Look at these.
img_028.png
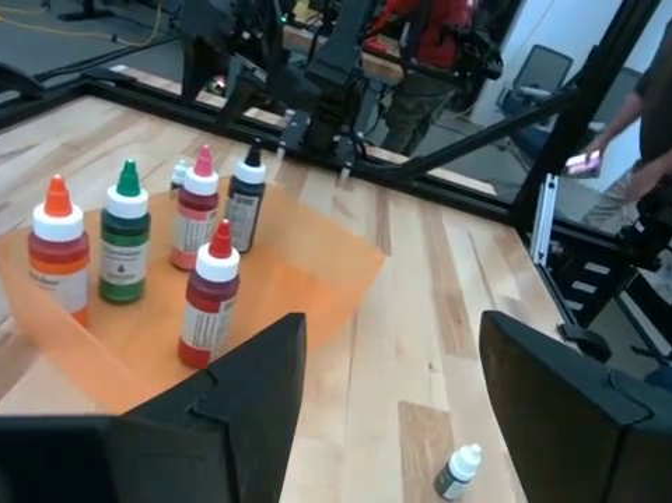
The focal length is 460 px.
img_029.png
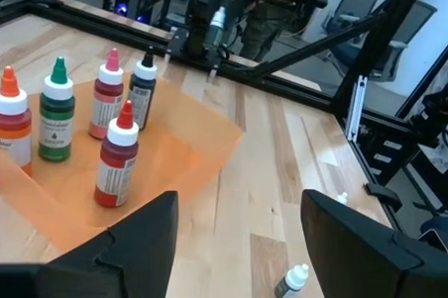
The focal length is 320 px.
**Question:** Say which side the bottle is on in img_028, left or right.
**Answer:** left

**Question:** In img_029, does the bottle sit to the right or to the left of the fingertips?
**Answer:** left

